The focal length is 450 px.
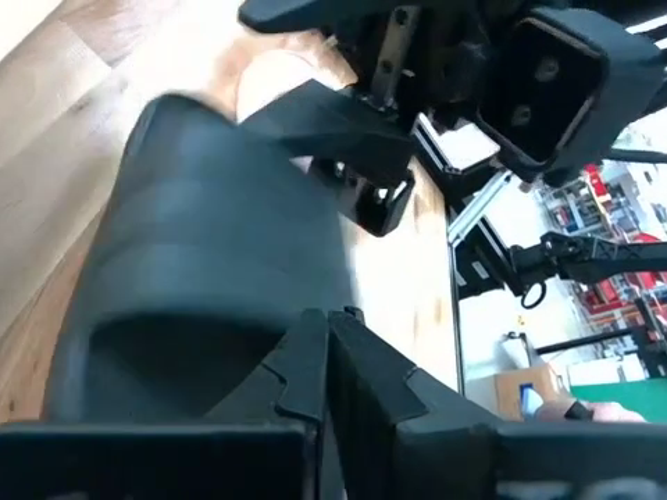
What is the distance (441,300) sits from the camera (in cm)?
57.3

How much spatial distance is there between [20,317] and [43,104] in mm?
113

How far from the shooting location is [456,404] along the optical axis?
0.065 meters

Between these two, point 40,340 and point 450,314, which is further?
point 450,314

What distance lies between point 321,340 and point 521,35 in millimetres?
162

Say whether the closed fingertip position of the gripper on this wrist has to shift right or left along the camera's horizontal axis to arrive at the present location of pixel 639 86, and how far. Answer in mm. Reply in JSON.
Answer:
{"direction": "right", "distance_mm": 121}

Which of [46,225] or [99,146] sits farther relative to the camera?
[99,146]

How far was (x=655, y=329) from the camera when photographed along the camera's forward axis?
3.437 meters

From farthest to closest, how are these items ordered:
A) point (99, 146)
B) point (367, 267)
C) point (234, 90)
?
1. point (367, 267)
2. point (234, 90)
3. point (99, 146)

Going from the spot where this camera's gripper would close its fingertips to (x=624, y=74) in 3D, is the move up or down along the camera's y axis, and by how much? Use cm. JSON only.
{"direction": "up", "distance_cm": 8.6}

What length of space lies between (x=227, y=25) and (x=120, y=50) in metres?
0.148

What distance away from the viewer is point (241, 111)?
1.180 ft

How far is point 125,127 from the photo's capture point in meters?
0.255

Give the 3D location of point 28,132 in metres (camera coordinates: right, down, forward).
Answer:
(-0.147, -0.057, 0.204)

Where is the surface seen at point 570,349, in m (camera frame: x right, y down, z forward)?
(2.040, 0.862, 4.071)

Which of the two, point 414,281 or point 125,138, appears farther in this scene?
point 414,281

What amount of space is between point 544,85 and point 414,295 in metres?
0.344

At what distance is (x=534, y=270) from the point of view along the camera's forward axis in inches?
33.88

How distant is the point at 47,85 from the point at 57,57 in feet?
0.073

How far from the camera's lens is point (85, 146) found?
0.227m

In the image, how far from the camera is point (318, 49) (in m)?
0.558

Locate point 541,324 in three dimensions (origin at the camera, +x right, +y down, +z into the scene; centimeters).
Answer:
(192.7, 69.6, 437.5)

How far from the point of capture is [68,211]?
8.15 inches

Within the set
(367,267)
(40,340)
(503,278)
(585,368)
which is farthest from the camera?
(585,368)

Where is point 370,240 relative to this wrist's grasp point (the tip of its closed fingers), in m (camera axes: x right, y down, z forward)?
(0.037, -0.029, 0.361)

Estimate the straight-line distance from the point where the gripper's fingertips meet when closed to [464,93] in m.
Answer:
0.131

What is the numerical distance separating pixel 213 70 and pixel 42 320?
24.7cm
